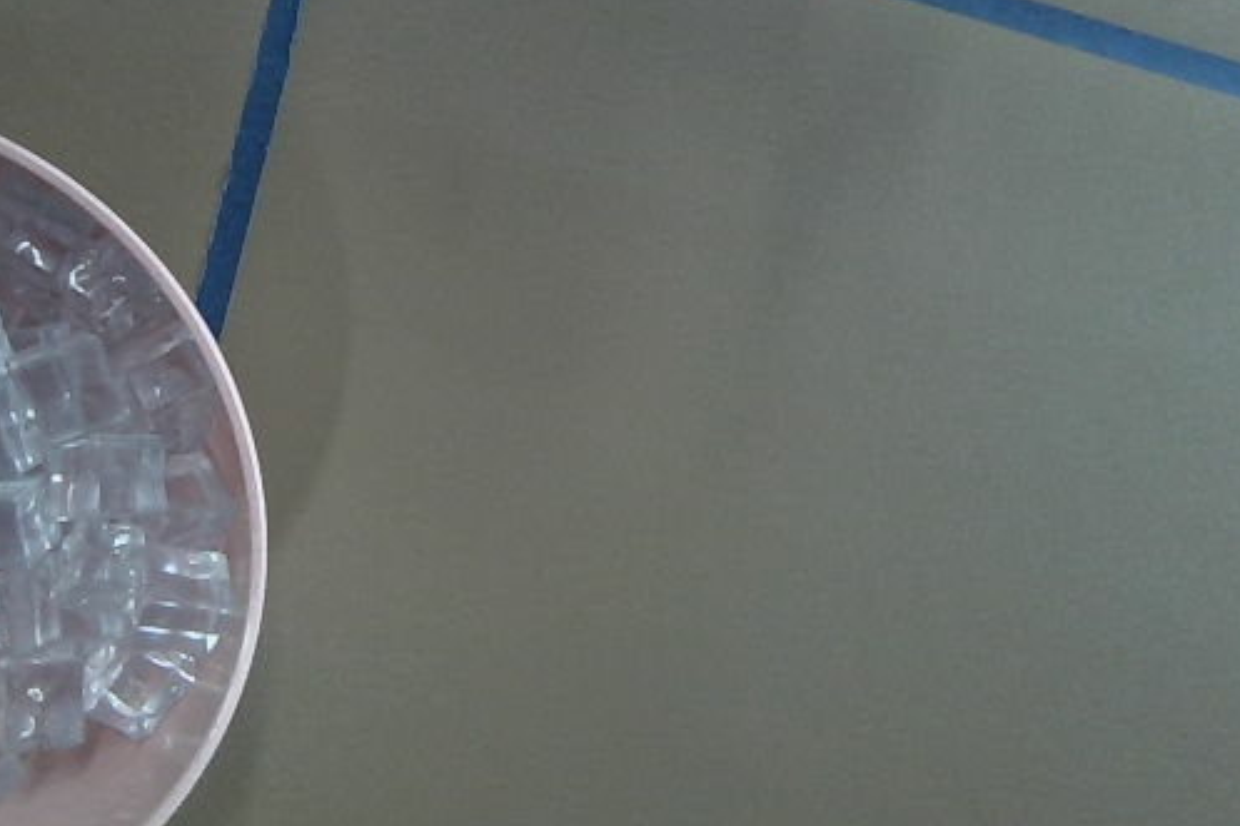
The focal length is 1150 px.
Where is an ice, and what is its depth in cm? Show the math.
Location: (101, 475)
Opposite edges: (48, 477), (163, 477)
Size in the image = 163 − 48 = 115 px
Real size ≈ 3.0 cm
Distance from the camera = focal length × real size / size in the image = 1150 × 3.0 / 115 = 30.0 cm
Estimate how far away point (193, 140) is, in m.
0.346
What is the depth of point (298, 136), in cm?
34.8
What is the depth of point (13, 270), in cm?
28.6
